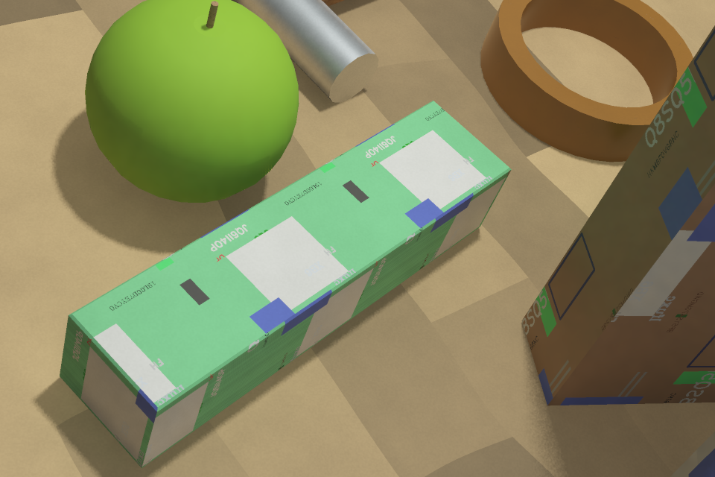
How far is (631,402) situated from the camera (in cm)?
45.0

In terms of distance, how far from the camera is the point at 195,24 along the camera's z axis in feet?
1.350

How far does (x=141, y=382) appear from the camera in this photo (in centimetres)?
35.9

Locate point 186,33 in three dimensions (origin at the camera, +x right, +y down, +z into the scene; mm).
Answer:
(-58, -70, 409)

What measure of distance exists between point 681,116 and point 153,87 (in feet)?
0.564

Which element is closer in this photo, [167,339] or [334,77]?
[167,339]

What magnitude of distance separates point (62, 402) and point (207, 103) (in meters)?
0.109

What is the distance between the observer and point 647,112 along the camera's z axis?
52.3 cm

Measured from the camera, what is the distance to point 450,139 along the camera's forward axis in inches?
18.10

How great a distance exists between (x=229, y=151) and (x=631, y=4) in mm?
248

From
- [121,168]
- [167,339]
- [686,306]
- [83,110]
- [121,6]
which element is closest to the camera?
[167,339]

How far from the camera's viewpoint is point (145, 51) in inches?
15.97

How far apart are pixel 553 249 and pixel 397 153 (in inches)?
3.39

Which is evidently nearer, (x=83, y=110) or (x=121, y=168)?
(x=121, y=168)

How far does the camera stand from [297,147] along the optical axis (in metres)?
0.488

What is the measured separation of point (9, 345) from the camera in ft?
1.303

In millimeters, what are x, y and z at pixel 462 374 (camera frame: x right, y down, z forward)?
(38, 50, 439)
